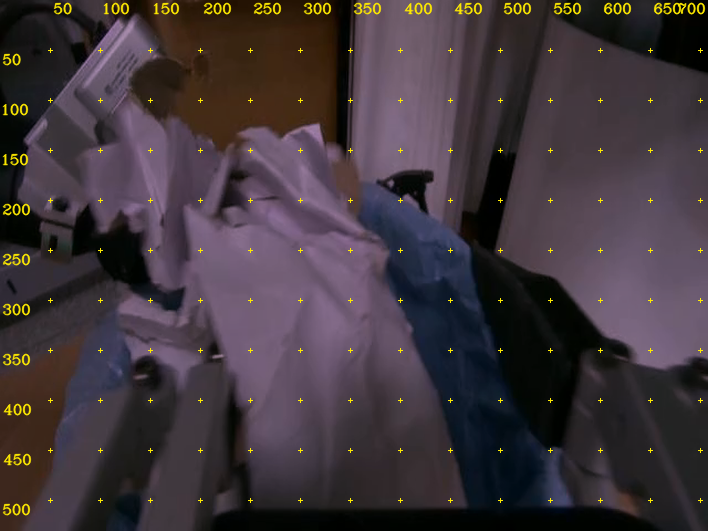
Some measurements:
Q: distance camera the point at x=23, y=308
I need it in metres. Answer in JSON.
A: {"value_m": 0.636}
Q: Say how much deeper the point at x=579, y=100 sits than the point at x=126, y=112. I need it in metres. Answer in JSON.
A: {"value_m": 0.233}
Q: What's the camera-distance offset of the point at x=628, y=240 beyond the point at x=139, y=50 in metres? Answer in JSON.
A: {"value_m": 0.221}
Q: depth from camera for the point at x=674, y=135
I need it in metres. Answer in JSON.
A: {"value_m": 0.329}
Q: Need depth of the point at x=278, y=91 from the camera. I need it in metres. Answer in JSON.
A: {"value_m": 0.691}
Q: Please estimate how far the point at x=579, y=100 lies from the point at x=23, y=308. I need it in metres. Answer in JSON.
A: {"value_m": 0.904}
